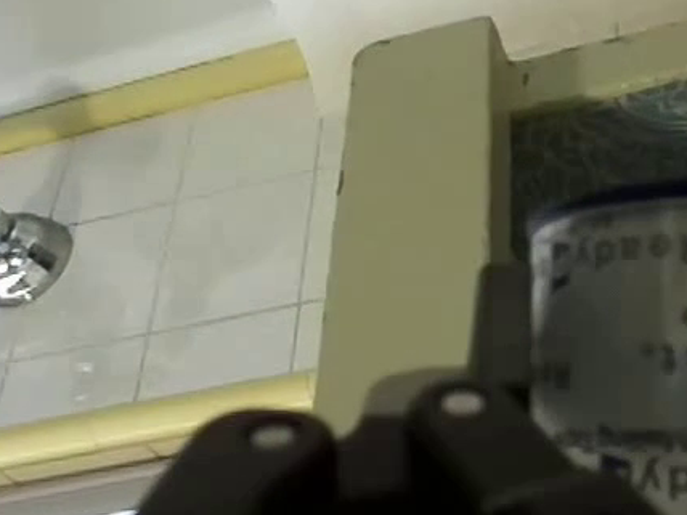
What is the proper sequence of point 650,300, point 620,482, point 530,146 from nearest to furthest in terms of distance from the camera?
point 620,482, point 650,300, point 530,146

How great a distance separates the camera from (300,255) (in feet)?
2.593

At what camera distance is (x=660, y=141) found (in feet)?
1.186

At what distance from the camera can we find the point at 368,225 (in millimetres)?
324

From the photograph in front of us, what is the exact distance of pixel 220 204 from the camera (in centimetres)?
84.8

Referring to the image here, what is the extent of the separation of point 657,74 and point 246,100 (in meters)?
0.582

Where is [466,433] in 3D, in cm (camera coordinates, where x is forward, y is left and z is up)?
(11.8, -1.2, -1.8)

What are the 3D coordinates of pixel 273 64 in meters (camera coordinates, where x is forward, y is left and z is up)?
(0.888, 0.050, 0.144)

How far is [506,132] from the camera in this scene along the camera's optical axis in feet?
1.132

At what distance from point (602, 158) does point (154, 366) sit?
1.572 feet

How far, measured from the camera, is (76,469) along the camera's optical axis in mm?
796

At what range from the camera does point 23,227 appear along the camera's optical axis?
0.878 metres

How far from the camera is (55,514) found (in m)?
0.782

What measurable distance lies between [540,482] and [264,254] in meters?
0.706

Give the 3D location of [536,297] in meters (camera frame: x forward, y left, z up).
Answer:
(0.158, -0.026, -0.005)

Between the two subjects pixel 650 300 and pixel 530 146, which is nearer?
pixel 650 300

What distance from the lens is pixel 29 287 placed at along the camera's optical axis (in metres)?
0.874

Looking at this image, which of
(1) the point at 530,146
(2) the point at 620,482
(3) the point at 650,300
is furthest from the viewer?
(1) the point at 530,146

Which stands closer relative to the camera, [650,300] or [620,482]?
[620,482]

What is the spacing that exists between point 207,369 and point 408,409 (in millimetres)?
656

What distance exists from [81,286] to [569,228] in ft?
2.421

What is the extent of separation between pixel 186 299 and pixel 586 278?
674 millimetres
